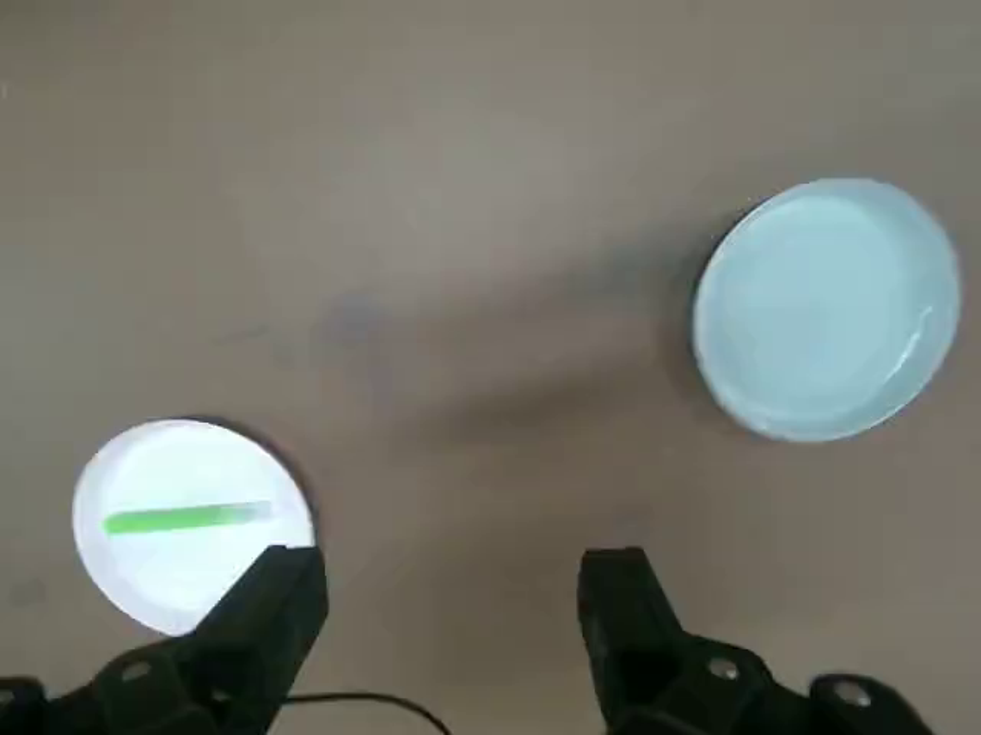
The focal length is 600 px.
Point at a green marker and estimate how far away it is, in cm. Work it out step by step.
Position in the image: (186, 522)
Edges: (103, 524), (268, 512)
Span in the image = sqrt((268 - 103)**2 + (524 - 512)**2) = 165 px
Real span ~ 13.2 cm
Distance = focal length * real span / span in the image = 600 * 13.2 / 165 = 48.0 cm
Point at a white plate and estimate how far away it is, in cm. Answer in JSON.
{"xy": [170, 571], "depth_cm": 47.4}
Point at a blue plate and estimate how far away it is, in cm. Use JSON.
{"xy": [828, 311], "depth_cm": 42.8}
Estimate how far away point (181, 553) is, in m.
0.47
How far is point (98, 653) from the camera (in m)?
0.49
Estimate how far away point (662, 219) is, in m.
0.42
